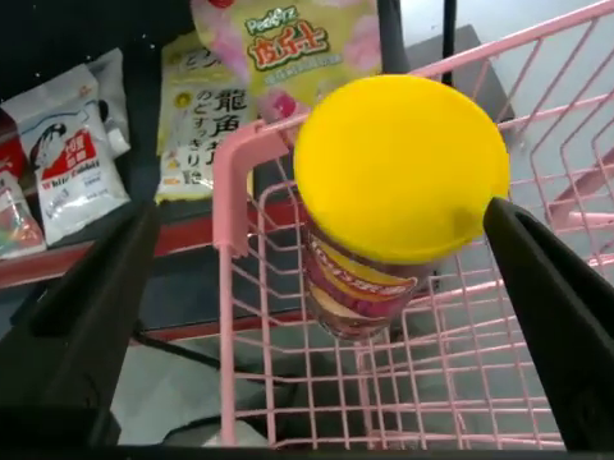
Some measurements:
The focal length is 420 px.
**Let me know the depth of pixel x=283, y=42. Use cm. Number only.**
37.8

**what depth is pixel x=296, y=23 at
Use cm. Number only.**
36.1

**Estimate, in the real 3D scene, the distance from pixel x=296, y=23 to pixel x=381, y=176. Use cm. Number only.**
28.7

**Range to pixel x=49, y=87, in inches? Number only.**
21.8

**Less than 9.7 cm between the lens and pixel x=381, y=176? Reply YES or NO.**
NO

